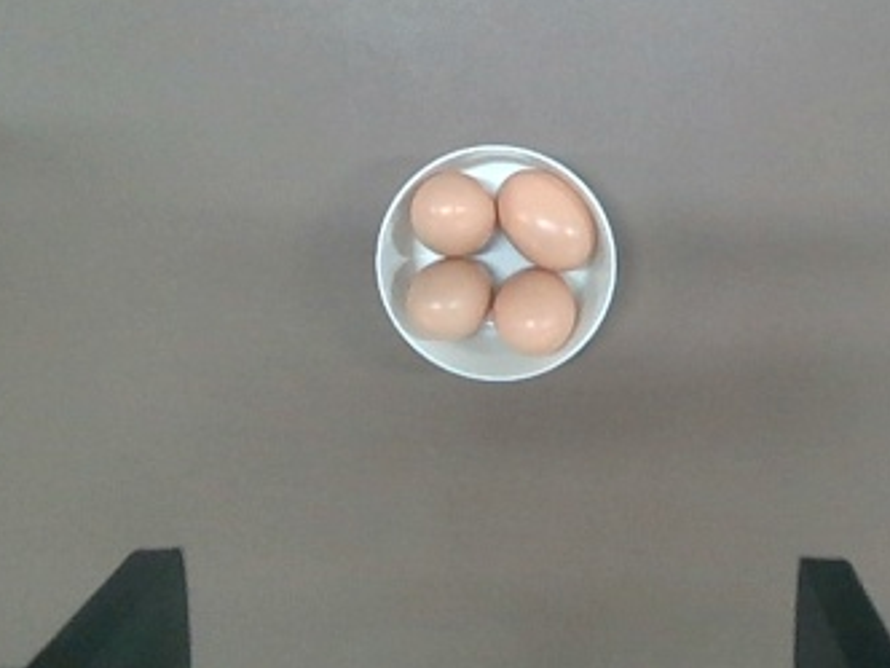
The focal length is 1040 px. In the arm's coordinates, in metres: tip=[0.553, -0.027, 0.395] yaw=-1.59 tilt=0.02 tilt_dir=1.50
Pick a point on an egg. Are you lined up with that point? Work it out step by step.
Egg: pixel (548, 226)
Going straight down, the gripper lands at: (556, 244)
Gap right in the picture ≈ -0.003 m
Gap up in the picture ≈ 0.009 m
Picture right, in the arm's axes = (cos(yaw), sin(yaw)) = (cos(-1.59), sin(-1.59)) = (-0.019, -1.000)
Picture up, in the arm's axes = (-sin(yaw), cos(yaw)) = (1.000, -0.019)
Move = gap right * picture right + gap up * picture up = -0.003 * (-0.019, -1.000) + 0.009 * (1.000, -0.019) = (0.009, 0.003) m
Target = tip + move = (0.553, -0.027) + (0.009, 0.003) = (0.562, -0.024) m
Distance to move = sqrt(0.009^2 + 0.003^2) = 0.009 m
Lined up (within 0.02 m)? 0.009 < 0.02, so yes
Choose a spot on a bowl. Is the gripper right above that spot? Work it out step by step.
Bowl: pixel (483, 355)
Going straight down, the gripper lands at: (556, 244)
Gap right in the picture ≈ -0.037 m
Gap up in the picture ≈ -0.058 m
Picture right, in the arm's axes = (cos(yaw), sin(yaw)) = (cos(-1.59), sin(-1.59)) = (-0.019, -1.000)
Picture up, in the arm's axes = (-sin(yaw), cos(yaw)) = (1.000, -0.019)
Move = gap right * picture right + gap up * picture up = -0.037 * (-0.019, -1.000) + (-0.058) * (1.000, -0.019) = (-0.057, 0.038) m
Target = tip + move = (0.553, -0.027) + (-0.057, 0.038) = (0.496, 0.011) m
Distance to move = sqrt((-0.057)^2 + 0.038^2) = 0.069 m
Lined up (within 0.02 m)? 0.069 >= 0.02, so no
